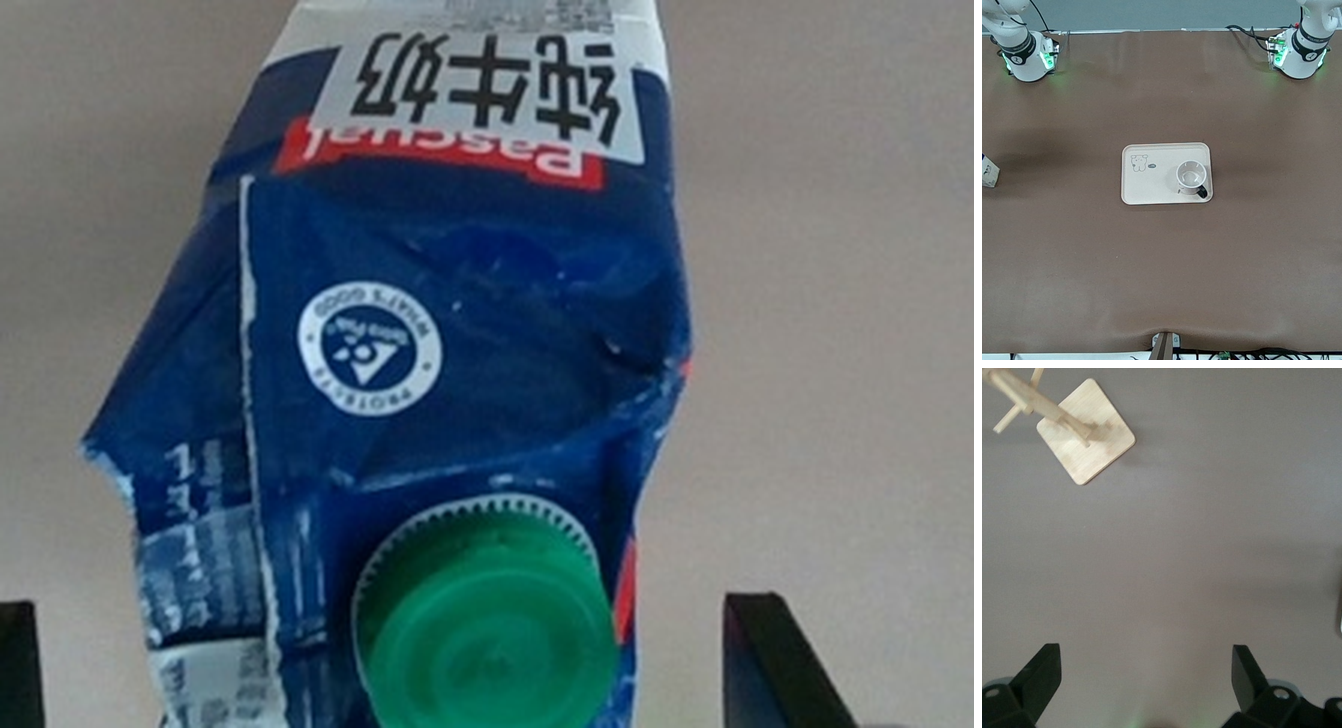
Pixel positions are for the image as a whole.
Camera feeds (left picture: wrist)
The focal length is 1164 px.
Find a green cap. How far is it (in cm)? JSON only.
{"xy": [481, 672], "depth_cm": 13.0}
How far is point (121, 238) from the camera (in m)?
0.350
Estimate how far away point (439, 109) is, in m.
0.171
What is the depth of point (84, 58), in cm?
32.3
